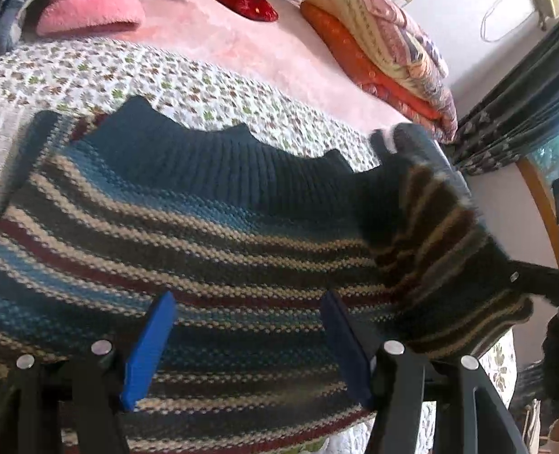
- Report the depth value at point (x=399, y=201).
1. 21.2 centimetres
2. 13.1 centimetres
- 1
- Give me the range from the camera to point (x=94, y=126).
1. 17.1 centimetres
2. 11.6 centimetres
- 1
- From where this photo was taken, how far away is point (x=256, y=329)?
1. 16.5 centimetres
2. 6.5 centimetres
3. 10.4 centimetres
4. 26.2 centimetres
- 1
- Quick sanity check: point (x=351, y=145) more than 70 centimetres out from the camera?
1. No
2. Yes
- 1
